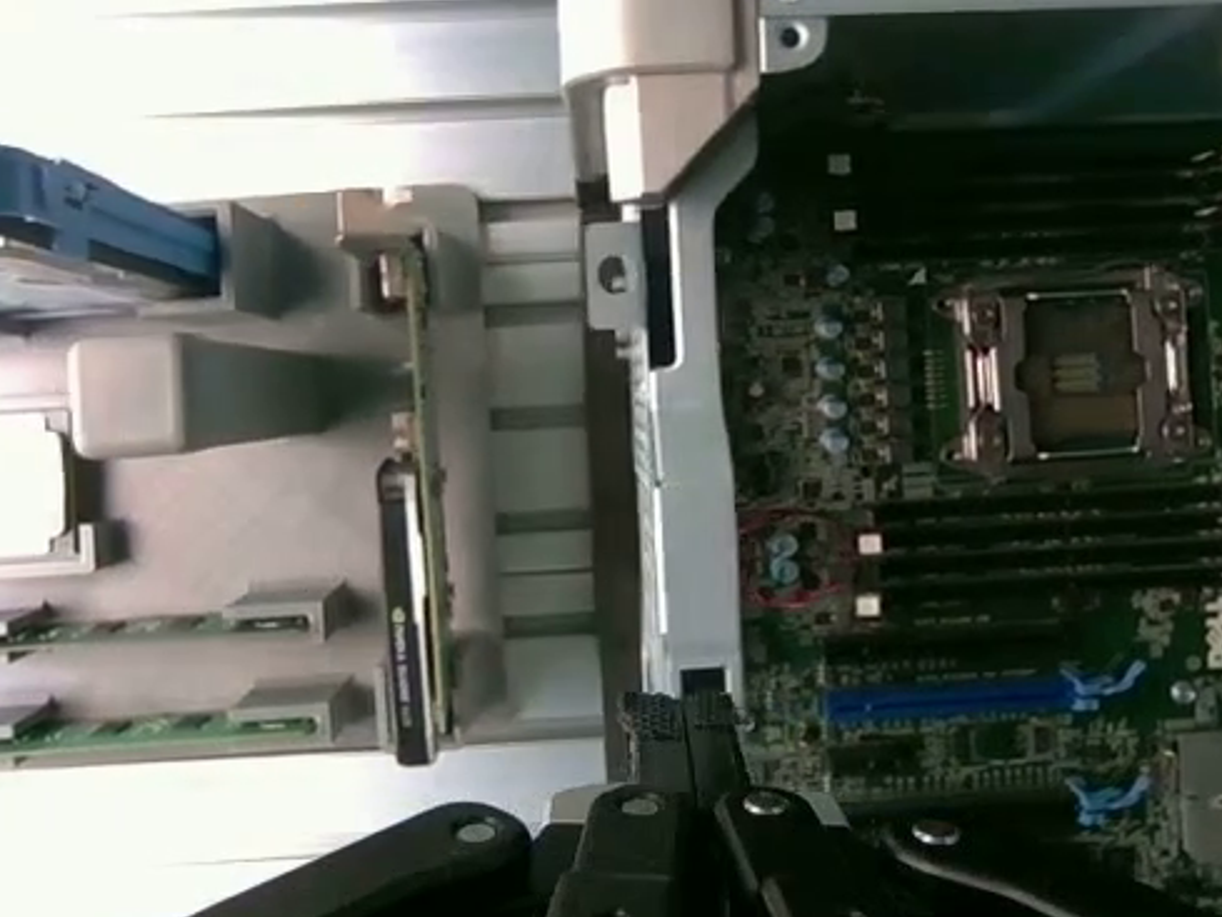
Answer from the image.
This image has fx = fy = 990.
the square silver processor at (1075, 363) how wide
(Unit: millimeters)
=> 85 mm
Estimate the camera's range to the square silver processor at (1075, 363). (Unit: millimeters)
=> 363 mm
